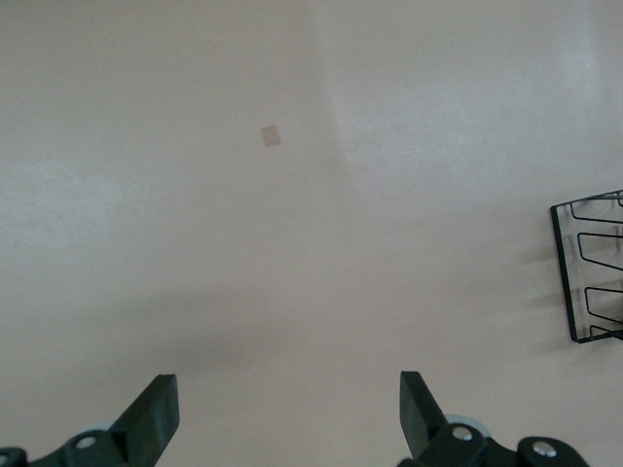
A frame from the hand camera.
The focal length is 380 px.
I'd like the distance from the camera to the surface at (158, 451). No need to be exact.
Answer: Around 129mm
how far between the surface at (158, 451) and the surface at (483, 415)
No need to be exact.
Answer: Around 621mm
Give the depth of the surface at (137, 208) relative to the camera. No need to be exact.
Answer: Around 570mm
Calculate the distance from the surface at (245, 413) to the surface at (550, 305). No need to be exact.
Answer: Around 517mm
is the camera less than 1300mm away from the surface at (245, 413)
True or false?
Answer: True
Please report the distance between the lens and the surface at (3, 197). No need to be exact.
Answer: Around 562mm
